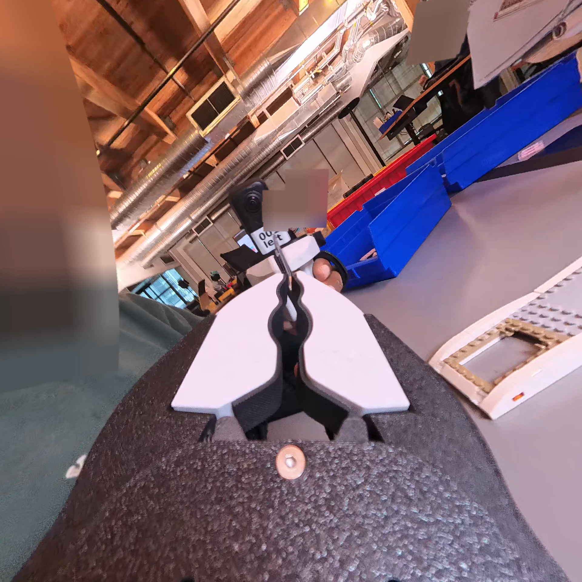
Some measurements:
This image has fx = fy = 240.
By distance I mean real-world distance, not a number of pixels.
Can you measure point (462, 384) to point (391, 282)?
0.25m.
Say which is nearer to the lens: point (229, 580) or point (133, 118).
Point (229, 580).
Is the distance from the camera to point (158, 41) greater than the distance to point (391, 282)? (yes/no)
Yes.
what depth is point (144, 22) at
2.46m.
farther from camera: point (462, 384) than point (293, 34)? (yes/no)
No.
